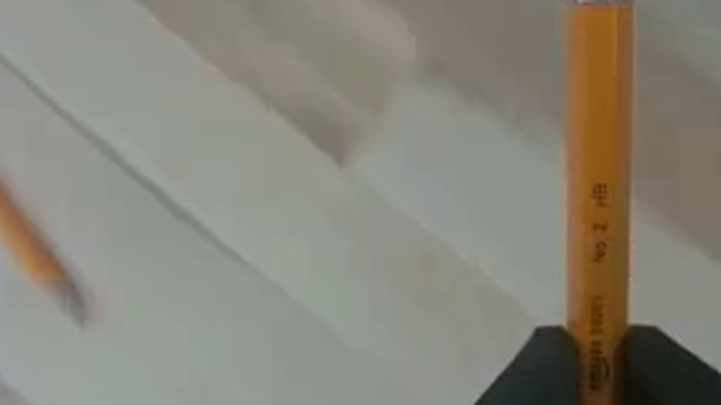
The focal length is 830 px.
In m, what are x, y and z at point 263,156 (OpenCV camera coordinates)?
(-0.028, -0.014, 0.260)

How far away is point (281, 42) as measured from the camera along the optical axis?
0.834 feet

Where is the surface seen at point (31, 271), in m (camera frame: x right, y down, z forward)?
(-0.108, 0.023, 0.301)

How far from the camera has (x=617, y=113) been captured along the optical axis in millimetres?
94

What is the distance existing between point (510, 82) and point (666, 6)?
0.151 ft

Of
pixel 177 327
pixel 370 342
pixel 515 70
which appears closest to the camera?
pixel 515 70

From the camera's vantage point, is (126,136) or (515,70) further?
(126,136)

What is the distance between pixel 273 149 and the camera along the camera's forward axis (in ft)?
0.849

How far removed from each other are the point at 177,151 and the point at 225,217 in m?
0.026

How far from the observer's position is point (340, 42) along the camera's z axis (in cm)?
24.6

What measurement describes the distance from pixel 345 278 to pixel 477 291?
0.041 meters

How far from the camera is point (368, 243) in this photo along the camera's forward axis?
248 mm

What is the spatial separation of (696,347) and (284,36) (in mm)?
148

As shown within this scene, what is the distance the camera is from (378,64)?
0.241 meters

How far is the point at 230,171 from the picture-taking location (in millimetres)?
266

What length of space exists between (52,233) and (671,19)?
0.692ft

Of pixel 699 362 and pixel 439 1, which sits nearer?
pixel 699 362

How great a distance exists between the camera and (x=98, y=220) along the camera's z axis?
0.949 feet

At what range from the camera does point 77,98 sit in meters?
0.288

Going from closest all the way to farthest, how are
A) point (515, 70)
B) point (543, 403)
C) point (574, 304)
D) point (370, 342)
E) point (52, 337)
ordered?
1. point (543, 403)
2. point (574, 304)
3. point (515, 70)
4. point (370, 342)
5. point (52, 337)

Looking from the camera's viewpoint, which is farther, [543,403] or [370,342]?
[370,342]

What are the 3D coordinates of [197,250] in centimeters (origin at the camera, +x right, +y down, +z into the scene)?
(-5.0, 1.5, 27.4)

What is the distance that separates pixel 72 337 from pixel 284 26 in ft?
0.425
